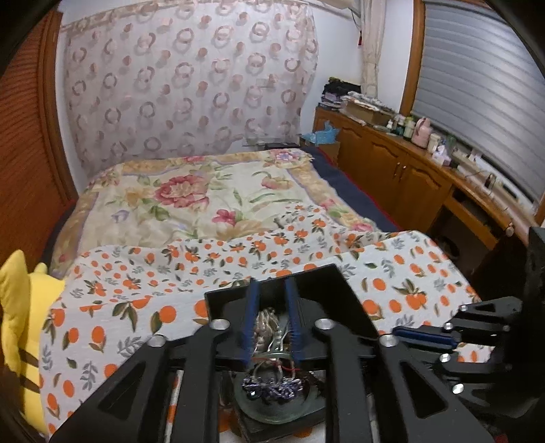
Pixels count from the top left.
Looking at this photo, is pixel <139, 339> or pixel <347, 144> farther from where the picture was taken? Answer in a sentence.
That's pixel <347, 144>.

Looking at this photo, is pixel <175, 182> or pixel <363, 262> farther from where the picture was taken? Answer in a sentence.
That's pixel <175, 182>.

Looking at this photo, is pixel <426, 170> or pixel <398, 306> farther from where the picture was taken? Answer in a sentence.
That's pixel <426, 170>.

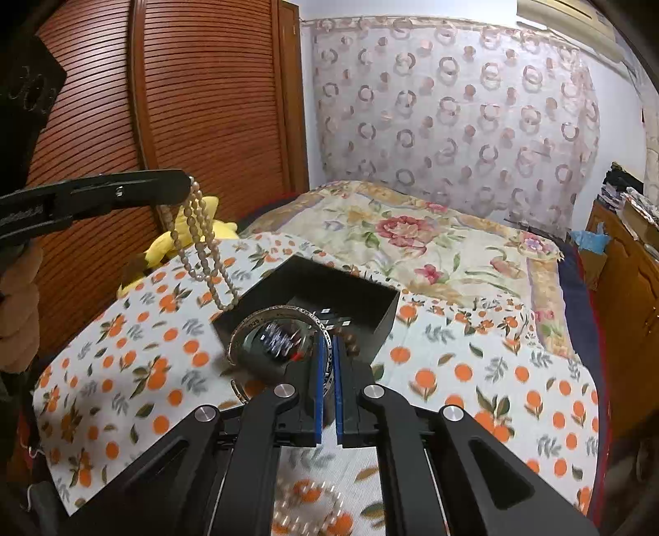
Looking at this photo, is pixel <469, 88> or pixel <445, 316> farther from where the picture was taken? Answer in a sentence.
That's pixel <469, 88>.

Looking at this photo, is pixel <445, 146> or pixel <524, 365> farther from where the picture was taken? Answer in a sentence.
That's pixel <445, 146>.

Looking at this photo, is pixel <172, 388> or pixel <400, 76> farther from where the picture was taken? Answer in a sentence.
That's pixel <400, 76>.

